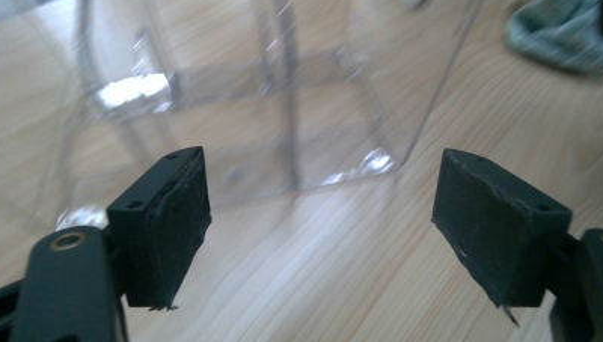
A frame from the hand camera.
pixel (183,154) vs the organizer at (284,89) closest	Pixel (183,154)
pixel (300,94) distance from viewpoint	0.281 m
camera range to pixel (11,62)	0.298 m
